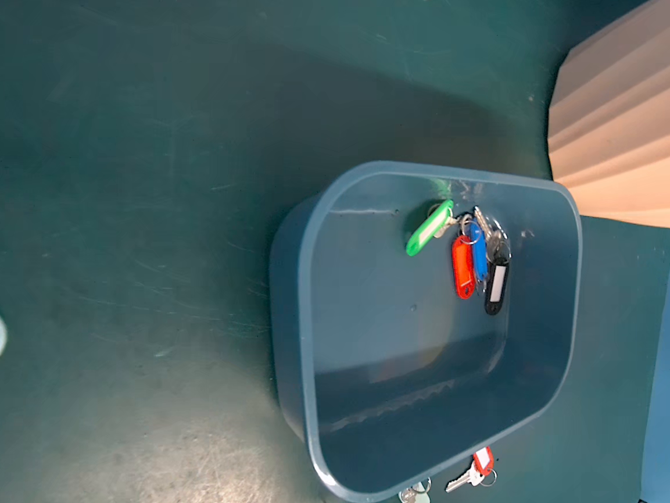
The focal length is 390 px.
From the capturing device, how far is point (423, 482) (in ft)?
0.99

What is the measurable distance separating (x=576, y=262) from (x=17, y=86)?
0.33 metres

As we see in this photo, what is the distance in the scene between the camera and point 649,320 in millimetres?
523

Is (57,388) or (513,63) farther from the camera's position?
(513,63)

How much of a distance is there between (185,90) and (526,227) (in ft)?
0.84

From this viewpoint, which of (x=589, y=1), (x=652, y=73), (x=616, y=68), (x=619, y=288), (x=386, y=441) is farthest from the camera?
(x=619, y=288)

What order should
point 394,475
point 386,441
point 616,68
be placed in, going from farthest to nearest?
point 616,68 > point 386,441 > point 394,475

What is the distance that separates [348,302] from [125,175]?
13.2cm

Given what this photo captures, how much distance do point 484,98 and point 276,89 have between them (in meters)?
0.17

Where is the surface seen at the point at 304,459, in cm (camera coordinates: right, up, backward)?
(-1.9, -12.7, -24.5)

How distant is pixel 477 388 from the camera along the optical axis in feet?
1.02

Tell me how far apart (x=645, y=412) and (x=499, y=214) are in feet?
1.70

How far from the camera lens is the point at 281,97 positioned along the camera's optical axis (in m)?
0.23

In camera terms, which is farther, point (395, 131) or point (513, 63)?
point (513, 63)

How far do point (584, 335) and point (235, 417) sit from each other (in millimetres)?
408

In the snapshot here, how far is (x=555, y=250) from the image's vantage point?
295 millimetres

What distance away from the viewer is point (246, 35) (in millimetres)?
219

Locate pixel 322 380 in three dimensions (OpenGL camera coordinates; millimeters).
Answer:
(-7, -78, -245)

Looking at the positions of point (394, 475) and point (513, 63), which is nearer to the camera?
point (394, 475)

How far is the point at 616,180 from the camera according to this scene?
305mm

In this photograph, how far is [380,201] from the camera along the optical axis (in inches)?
10.19

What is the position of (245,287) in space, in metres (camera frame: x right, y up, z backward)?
(-0.047, -0.020, -0.222)

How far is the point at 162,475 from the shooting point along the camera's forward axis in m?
0.20
